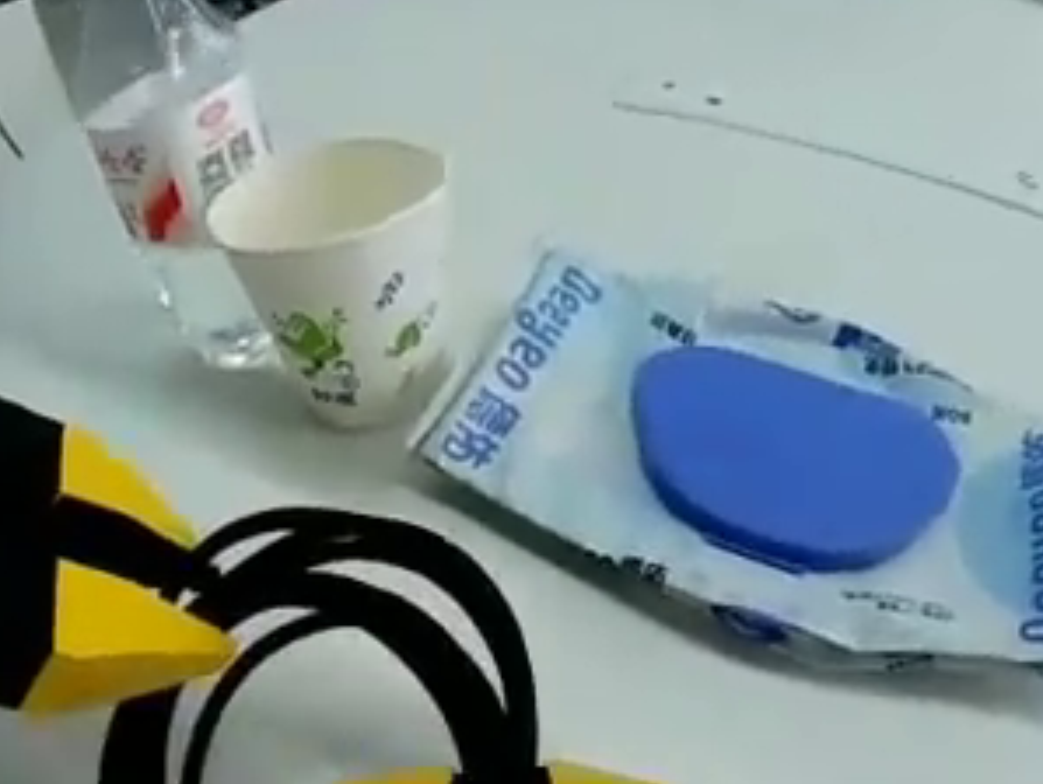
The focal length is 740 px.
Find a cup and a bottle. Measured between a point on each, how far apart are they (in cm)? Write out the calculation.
Cup: pixel (348, 316), depth ~ 21.1 cm
Bottle: pixel (159, 89), depth ~ 19.4 cm
Difference in the image plane ~ 9.4 cm
Depth difference = 21.1 - 19.4 = 1.7 cm
Straight-line distance = sqrt(difference in the image plane**2 + depth difference**2) = sqrt(9.4**2 + 1.7**2) = 9.6 cm
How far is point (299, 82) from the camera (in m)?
0.493
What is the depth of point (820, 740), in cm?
16.4
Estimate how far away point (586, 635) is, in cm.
19.4
